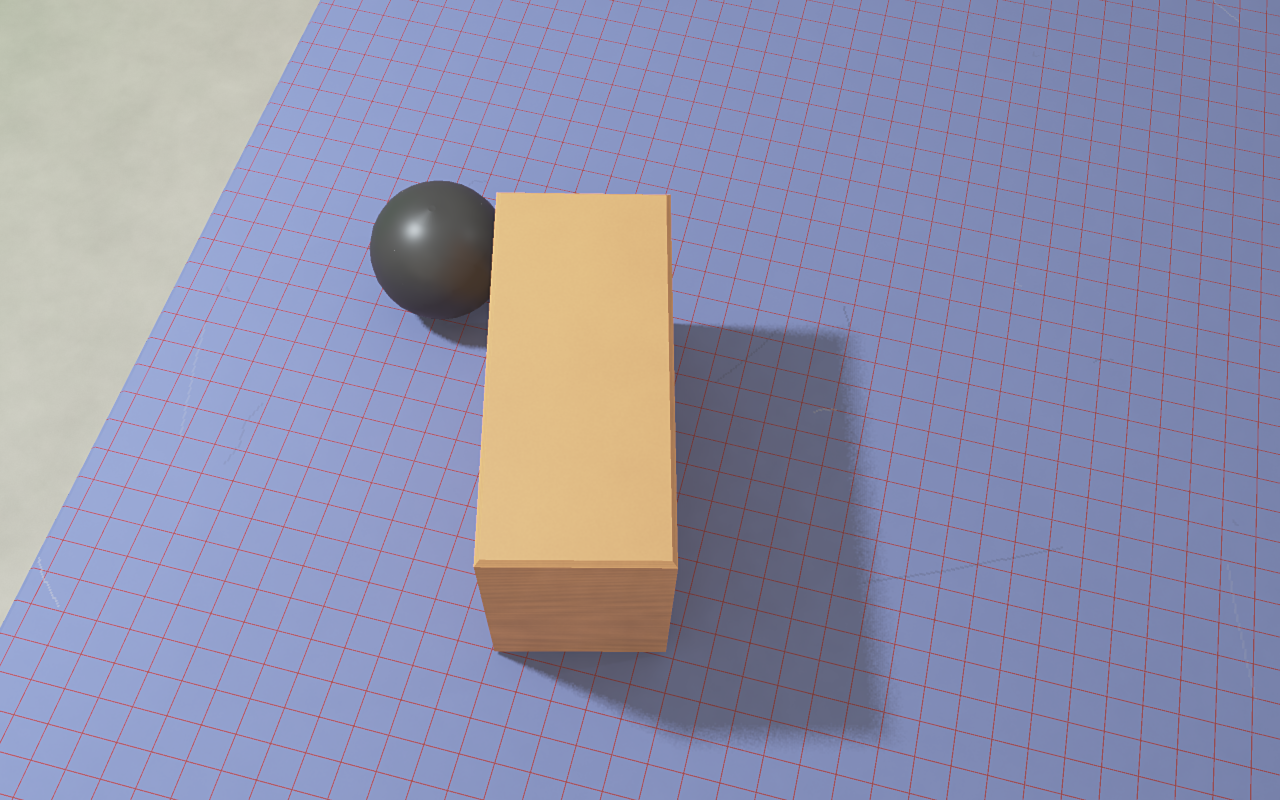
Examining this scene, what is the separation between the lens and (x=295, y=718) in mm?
358

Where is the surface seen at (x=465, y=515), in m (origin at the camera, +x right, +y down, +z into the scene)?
(-0.053, 0.035, 0.388)

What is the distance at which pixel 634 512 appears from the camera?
0.314 metres

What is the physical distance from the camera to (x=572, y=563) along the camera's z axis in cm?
30.8

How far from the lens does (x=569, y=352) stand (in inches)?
13.19

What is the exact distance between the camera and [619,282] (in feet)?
1.135

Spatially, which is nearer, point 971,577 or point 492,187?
point 971,577

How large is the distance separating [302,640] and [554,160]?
18.9cm

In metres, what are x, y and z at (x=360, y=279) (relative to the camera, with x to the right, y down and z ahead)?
(-0.094, -0.040, 0.428)

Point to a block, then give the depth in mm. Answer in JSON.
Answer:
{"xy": [579, 426], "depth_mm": 325}

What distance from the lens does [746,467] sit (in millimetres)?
398

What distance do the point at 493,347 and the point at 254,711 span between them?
0.125 meters

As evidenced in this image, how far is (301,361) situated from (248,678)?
10.4 centimetres

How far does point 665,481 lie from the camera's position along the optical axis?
318 millimetres

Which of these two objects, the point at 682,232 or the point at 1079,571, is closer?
the point at 1079,571

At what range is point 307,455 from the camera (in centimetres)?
39.6

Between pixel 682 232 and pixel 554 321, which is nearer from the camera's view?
pixel 554 321

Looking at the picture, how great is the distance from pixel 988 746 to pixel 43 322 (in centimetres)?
104.1
